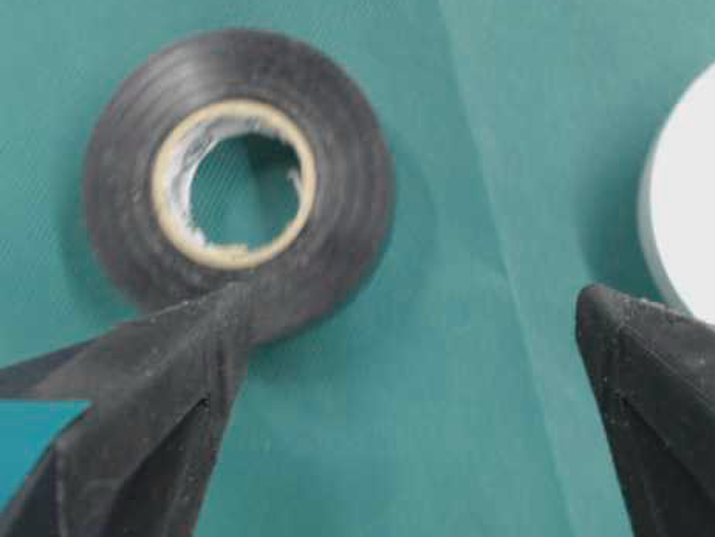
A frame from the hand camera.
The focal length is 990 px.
Q: Find the distance between the spot at x=496, y=75 and the camera. (Unit: cm)
A: 23 centimetres.
Q: Is the spot at x=557, y=513 in front of the spot at x=36, y=430, as seen from the camera? Yes or no?
A: No.
Q: In this image, is the spot at x=472, y=68 over 10 centimetres away from the camera? Yes or no?
A: Yes.
Q: Now determine: the spot at x=192, y=513 or the spot at x=70, y=505, which is farther from the camera?
A: The spot at x=192, y=513.
Q: If I'm looking through this camera, how far away is the spot at x=389, y=201? (Unit: cm)
A: 21 centimetres.
Q: If you measured straight from the spot at x=389, y=201 to the spot at x=36, y=430 with a ruler, what would you get? (Unit: cm)
A: 12 centimetres.
